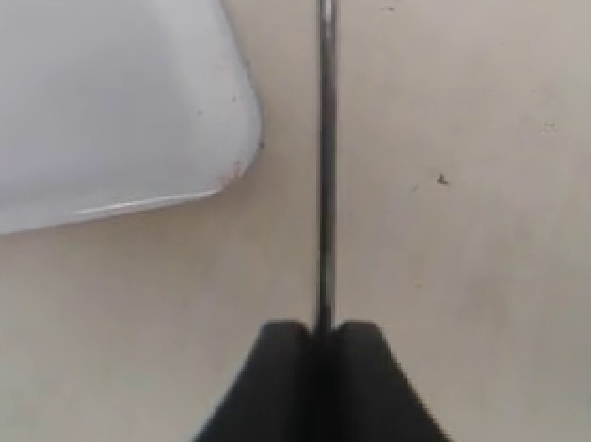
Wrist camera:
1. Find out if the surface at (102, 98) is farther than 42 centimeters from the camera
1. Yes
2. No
2
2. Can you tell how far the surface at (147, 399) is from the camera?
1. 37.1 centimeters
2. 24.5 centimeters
2
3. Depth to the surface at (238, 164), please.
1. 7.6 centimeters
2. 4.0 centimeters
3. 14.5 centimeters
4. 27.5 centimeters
4
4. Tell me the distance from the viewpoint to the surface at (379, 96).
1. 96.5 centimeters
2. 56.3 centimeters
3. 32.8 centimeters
3
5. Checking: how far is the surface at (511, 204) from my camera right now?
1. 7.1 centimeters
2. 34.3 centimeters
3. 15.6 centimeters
2
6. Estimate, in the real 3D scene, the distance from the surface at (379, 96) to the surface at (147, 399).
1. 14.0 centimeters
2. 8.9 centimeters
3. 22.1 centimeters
1
